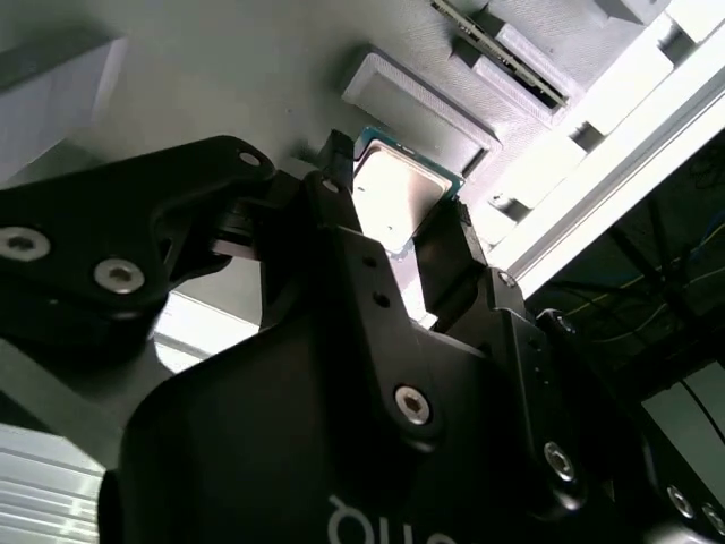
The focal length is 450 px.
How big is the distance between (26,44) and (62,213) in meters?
0.118

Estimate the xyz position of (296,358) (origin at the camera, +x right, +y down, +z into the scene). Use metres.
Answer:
(-0.011, 0.015, 0.075)

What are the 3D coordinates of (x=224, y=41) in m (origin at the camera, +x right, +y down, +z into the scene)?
(-0.044, -0.075, 0.146)

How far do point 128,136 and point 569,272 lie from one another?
4.254 feet

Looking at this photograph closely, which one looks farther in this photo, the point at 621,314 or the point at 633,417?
the point at 621,314

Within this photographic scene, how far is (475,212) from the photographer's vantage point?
19.5 cm

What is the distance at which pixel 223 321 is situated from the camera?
0.762 ft

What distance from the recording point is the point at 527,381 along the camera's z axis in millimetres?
88

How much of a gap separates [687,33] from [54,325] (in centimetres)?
20.4

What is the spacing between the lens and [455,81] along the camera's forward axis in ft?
0.509

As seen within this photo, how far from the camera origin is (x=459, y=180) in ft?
0.490

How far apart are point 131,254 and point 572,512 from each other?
0.268 ft

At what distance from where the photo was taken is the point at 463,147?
16.1 cm

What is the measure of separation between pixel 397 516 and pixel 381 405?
0.048 feet

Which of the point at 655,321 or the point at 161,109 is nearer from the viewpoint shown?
the point at 161,109

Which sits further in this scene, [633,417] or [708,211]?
[708,211]

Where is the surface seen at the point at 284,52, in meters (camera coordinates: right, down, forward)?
(-0.025, -0.073, 0.149)

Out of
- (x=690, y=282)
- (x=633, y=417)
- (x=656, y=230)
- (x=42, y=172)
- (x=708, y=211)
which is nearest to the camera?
(x=633, y=417)

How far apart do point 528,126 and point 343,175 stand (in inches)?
3.19

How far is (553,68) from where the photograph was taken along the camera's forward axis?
0.429ft

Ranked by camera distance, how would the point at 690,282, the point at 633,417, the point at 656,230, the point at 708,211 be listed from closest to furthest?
the point at 633,417 < the point at 656,230 < the point at 708,211 < the point at 690,282

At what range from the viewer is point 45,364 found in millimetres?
60

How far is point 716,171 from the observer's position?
43.66 inches
